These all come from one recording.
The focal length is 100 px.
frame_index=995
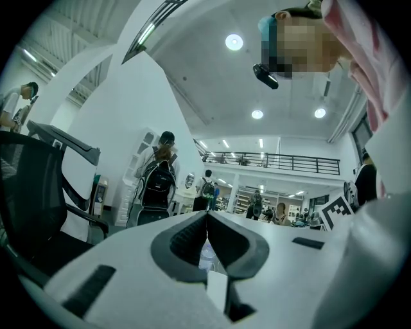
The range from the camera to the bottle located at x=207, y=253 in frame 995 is 0.33 m.
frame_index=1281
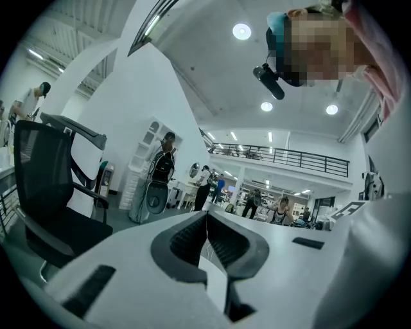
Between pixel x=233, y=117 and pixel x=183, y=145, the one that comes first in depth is pixel x=183, y=145.
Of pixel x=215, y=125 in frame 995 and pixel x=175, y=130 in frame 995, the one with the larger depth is pixel x=215, y=125 in frame 995.
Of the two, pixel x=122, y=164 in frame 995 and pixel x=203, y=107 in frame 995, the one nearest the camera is pixel x=122, y=164 in frame 995.
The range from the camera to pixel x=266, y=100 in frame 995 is 3.81 m.
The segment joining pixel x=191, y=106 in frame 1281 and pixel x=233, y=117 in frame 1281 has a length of 3.10 m.
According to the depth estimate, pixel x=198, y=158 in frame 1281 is 3.33 m from the camera.
